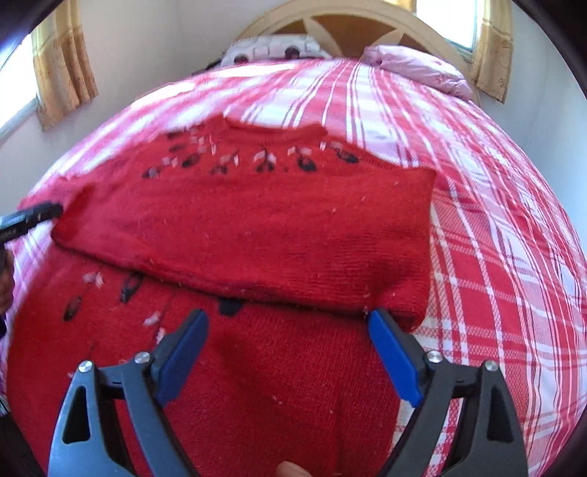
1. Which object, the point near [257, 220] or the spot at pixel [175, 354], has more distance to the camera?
The point near [257, 220]
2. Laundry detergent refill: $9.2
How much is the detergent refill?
The detergent refill costs $9.2.
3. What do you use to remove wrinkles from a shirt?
An iron
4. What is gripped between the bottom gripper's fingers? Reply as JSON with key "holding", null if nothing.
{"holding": null}
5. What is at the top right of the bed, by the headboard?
A pillow
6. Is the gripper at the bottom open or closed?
The gripper is open.
